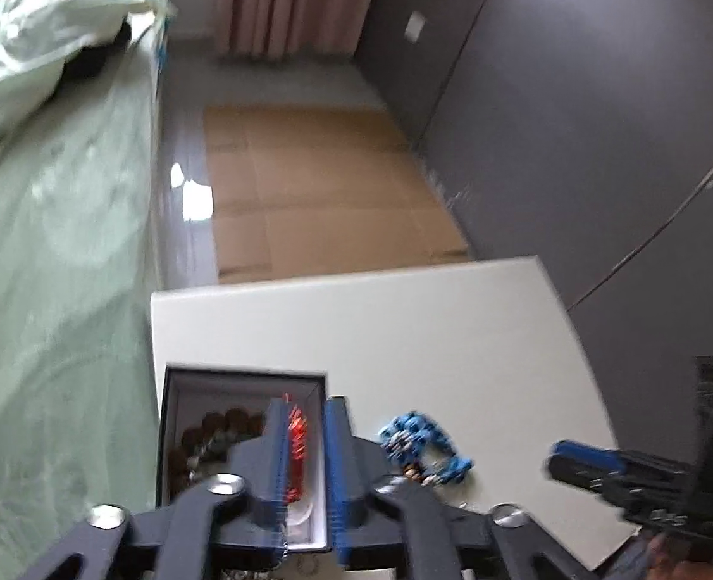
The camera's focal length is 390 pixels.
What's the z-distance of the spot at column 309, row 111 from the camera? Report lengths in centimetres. Roughly 124.9 centimetres.
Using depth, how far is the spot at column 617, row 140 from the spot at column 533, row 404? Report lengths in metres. 0.589 metres or so.
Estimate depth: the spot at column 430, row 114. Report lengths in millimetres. Estimated at 1154 millimetres.
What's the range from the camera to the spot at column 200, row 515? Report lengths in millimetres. I'd estimate 58 millimetres.
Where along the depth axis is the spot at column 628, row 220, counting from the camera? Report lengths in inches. It's roughly 24.2 inches from the lens.
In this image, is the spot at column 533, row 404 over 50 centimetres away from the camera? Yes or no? no
